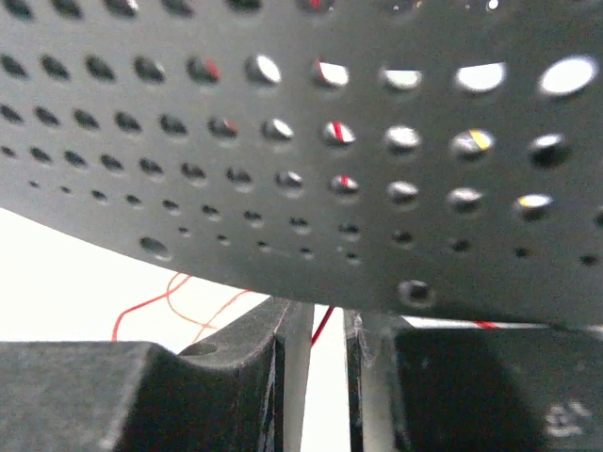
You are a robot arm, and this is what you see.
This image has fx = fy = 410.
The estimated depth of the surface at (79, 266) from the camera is 303 mm.
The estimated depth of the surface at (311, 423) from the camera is 299 mm.
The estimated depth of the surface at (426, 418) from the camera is 29 mm.
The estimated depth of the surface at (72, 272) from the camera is 301 mm.
